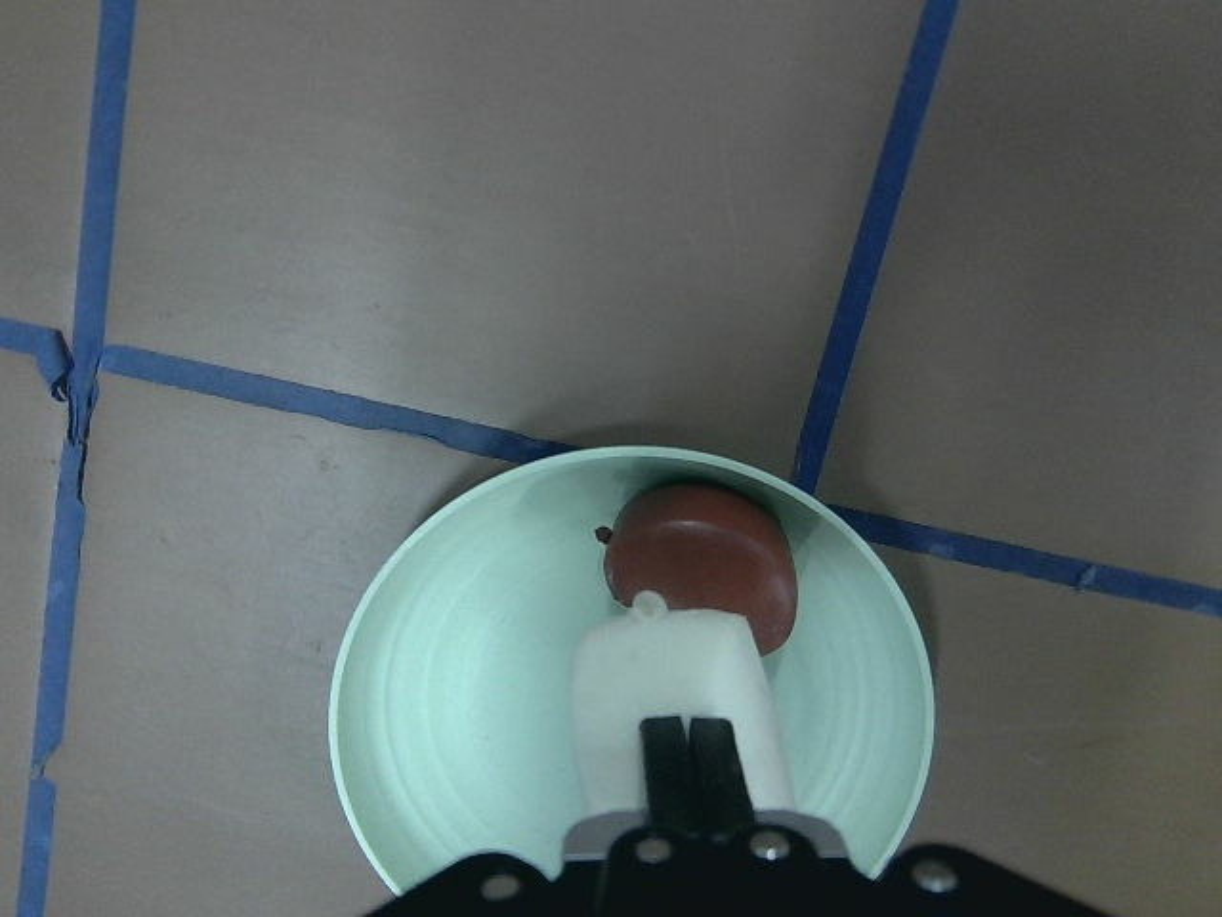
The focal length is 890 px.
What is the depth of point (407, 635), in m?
0.30
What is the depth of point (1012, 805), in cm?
32.9
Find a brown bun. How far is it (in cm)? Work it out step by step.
Pixel: (701, 558)
Edges: (616, 525), (796, 588)
Size in the image = sqrt((796 - 616)**2 + (588 - 525)**2) = 191 px
Actual size ~ 5.7 cm
Depth = focal length * actual size / size in the image = 890 * 5.7 / 191 = 26.6 cm
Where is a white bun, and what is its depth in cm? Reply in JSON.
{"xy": [678, 698], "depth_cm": 17.1}
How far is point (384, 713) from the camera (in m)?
0.30
